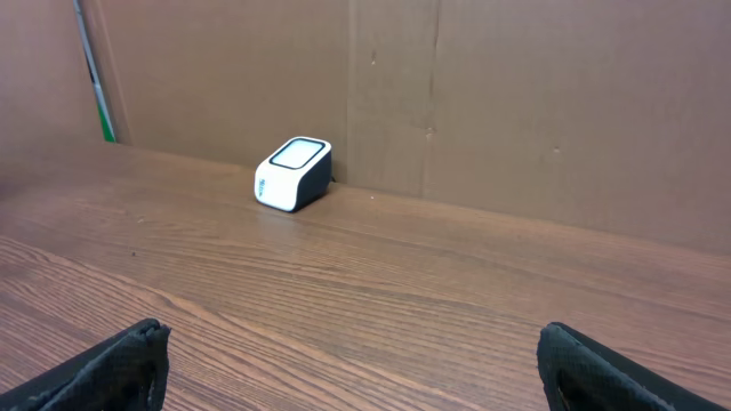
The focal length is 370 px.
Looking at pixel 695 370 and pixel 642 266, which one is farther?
pixel 642 266

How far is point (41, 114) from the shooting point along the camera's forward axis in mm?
888

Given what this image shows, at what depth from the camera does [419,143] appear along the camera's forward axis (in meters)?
0.619

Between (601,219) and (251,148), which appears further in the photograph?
(251,148)

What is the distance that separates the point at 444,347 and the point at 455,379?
3.5 cm

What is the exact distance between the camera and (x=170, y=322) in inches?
14.14

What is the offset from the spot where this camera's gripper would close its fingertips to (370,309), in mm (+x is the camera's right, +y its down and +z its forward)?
(9, 75, 287)

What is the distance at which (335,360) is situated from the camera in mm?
323

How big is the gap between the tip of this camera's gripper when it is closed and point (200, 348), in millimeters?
292

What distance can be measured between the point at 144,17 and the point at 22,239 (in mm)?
541

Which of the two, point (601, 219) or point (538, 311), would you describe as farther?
point (601, 219)

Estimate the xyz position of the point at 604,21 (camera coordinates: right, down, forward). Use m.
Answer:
(0.305, -0.230, 0.461)

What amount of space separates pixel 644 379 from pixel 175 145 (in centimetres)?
99.1

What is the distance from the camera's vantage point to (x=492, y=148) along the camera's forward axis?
57.4 centimetres

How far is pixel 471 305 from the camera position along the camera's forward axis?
1.290ft

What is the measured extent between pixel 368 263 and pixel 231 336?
0.182 meters

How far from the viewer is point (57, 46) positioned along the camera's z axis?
2.909 ft

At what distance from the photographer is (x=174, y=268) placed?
44.0 centimetres

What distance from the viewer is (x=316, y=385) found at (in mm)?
299

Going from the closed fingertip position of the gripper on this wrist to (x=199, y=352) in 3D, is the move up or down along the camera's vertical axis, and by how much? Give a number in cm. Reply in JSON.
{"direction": "down", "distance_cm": 9.7}

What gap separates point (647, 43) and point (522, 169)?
213 millimetres

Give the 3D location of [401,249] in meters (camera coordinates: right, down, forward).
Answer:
(0.052, 0.061, 0.492)

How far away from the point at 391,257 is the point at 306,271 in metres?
0.108

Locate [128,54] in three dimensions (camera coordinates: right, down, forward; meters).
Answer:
(-0.548, -0.351, 0.861)

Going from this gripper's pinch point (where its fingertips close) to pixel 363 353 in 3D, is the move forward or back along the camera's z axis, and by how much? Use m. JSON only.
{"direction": "forward", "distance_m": 0.235}

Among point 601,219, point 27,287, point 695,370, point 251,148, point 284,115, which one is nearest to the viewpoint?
point 695,370

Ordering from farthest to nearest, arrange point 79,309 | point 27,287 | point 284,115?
1. point 284,115
2. point 27,287
3. point 79,309
